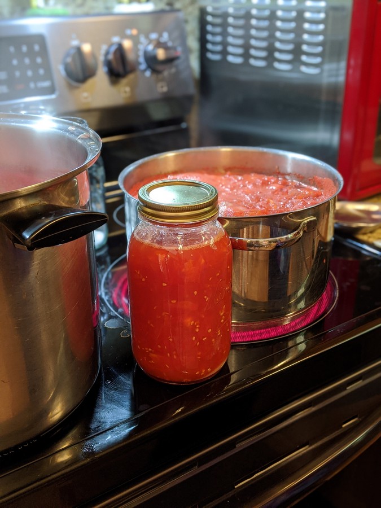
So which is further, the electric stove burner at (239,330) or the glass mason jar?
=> the electric stove burner
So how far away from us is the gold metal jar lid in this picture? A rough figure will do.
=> 72 cm
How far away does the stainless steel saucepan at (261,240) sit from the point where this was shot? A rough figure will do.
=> 78 cm
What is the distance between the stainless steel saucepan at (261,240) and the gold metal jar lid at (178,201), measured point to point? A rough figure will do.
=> 11 cm
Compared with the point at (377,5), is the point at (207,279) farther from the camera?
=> no
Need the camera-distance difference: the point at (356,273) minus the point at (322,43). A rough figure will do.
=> -15 cm
